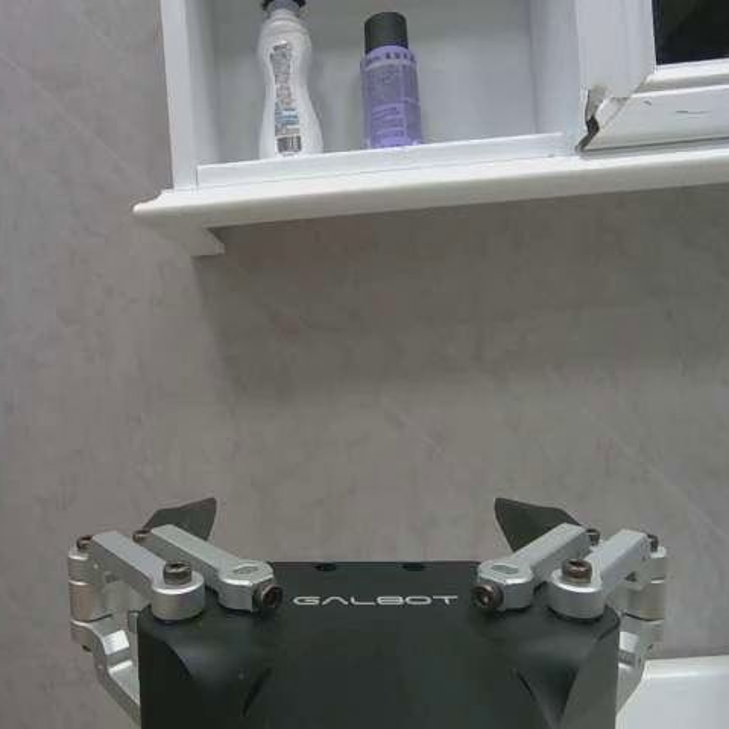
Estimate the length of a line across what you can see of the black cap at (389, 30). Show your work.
Real span ≈ 3.1 cm
Endpoints: (365, 33), (406, 28)
Span in pixels = √((406 - 365)² + (33 - 28)²) = 41 px
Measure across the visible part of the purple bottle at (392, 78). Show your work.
Real span ≈ 4.1 cm
Endpoints: (363, 81), (416, 77)
Span in pixels = √((416 - 363)² + (81 - 77)²) = 53 px
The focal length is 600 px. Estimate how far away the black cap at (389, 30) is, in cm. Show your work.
Depth = focal length × real span / span in pixels = 600 × 3.1 / 41 = 45.4 cm
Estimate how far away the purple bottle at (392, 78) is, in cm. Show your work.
Depth = focal length × real span / span in pixels = 600 × 4.1 / 53 = 46.4 cm
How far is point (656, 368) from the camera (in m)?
0.496
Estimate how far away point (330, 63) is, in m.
0.507
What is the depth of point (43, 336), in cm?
53.4
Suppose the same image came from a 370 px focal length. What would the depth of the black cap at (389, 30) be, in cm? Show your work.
Depth = focal length × real span / span in pixels = 370 × 3.1 / 41 = 28.0 cm
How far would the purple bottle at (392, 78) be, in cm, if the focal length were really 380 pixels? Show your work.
Depth = focal length × real span / span in pixels = 380 × 4.1 / 53 = 29.4 cm
